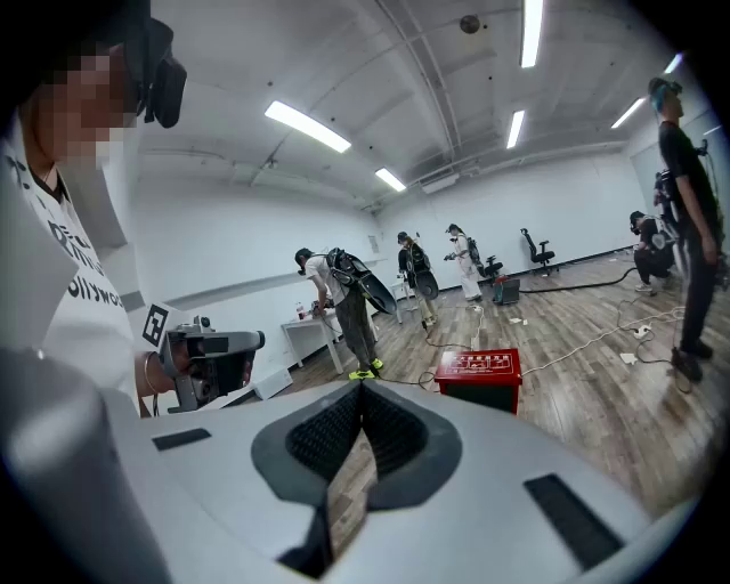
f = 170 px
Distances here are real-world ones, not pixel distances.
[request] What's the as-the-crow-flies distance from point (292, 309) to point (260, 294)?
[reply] approximately 0.57 metres
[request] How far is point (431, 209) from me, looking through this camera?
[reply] approximately 4.36 metres
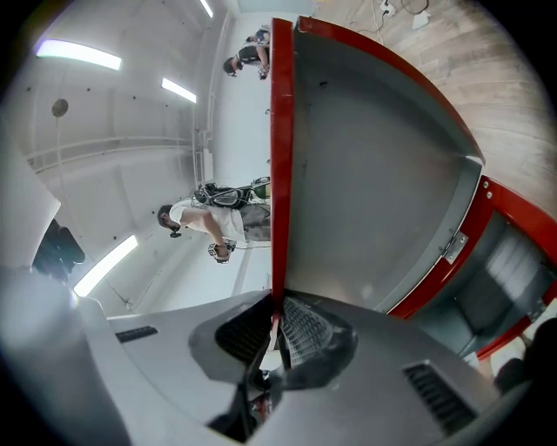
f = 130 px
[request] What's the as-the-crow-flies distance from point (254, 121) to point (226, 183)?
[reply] approximately 2.15 metres
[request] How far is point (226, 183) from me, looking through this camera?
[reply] approximately 4.20 metres
